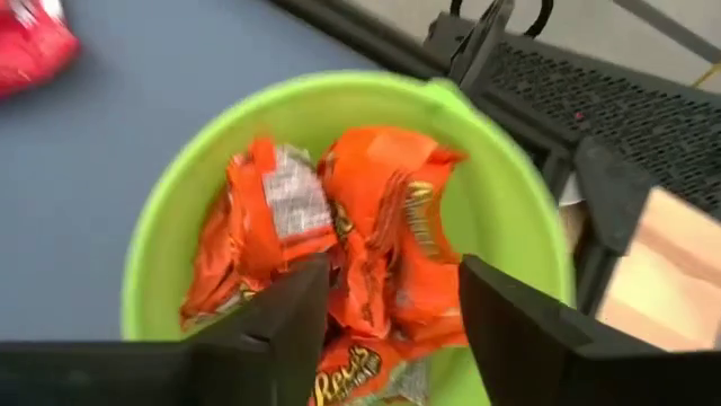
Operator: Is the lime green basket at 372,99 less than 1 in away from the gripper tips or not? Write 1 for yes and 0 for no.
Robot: 0
